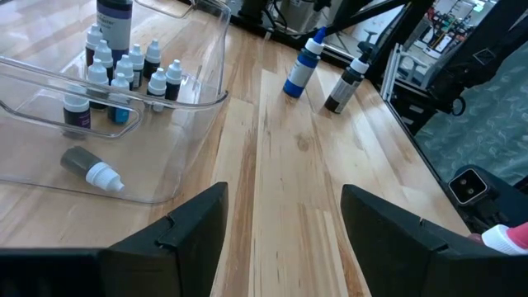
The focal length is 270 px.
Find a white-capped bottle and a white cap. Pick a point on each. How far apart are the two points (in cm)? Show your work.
White-capped bottle: at (136, 56), depth ~ 29.0 cm
White cap: at (103, 177), depth ~ 19.4 cm
Offset in the image plane ~ 12.5 cm
Depth offset = 29.0 - 19.4 = 9.6 cm
Total distance = sqrt(offset in the image plane**2 + depth offset**2) = sqrt(12.5**2 + 9.6**2) = 15.8 cm
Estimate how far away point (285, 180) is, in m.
0.298
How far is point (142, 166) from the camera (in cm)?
23.8
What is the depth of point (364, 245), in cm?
8.7
